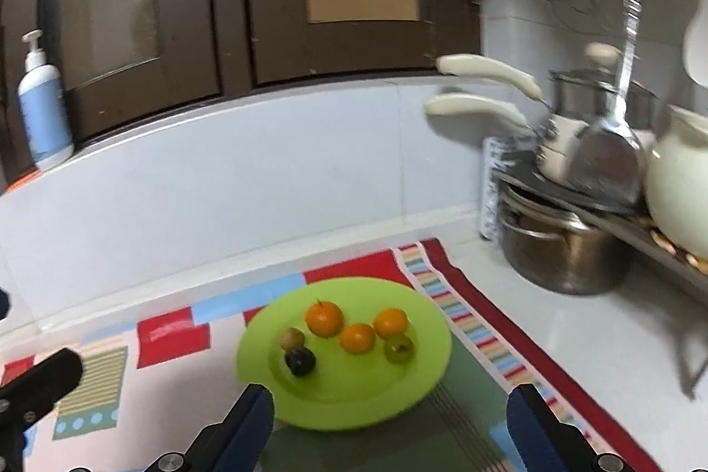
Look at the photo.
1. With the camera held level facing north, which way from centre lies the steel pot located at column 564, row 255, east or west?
East.
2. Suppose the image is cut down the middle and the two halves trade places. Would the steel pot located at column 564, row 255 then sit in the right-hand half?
No.
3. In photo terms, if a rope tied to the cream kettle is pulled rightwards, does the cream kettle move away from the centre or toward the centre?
Away from the centre.
